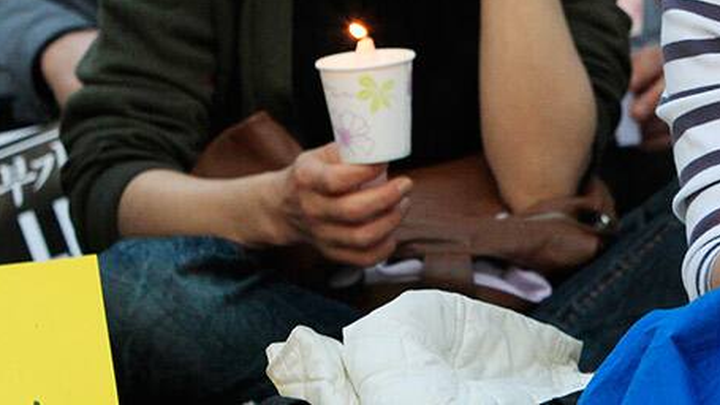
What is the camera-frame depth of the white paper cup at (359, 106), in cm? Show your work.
Edges: (366, 47), (366, 165)
True size parallel to the image plane ≈ 16.1 cm
Apparent size = 165 - 47 = 118 px
Focal length ≈ 4480 px
Distance = focal length · true size / apparent size = 4480 · 16.1 / 118 = 611.3 cm
